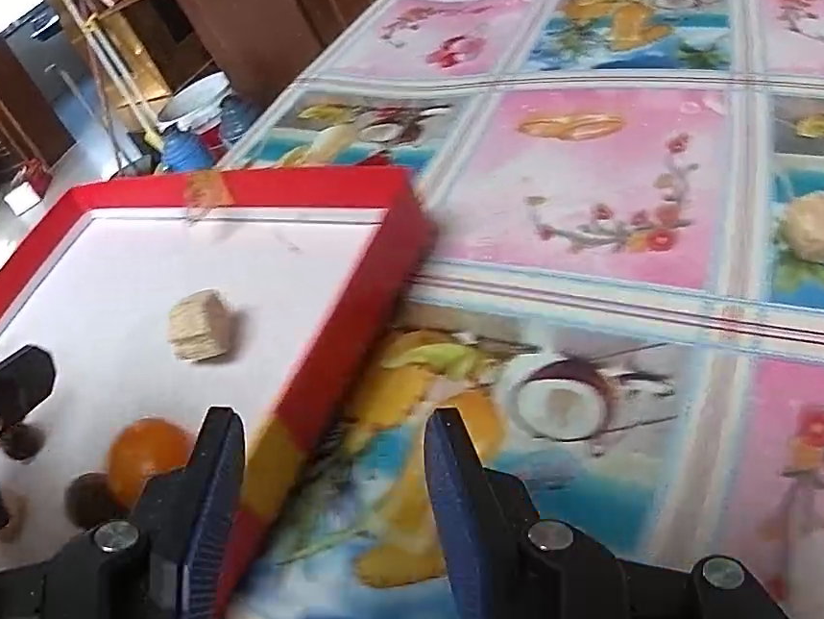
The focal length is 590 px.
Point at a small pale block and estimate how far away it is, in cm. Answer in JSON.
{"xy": [198, 324], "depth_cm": 21.6}
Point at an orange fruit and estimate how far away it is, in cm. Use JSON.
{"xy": [150, 445], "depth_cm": 17.3}
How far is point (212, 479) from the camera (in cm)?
9.5
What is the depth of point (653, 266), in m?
0.188
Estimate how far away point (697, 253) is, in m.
0.182
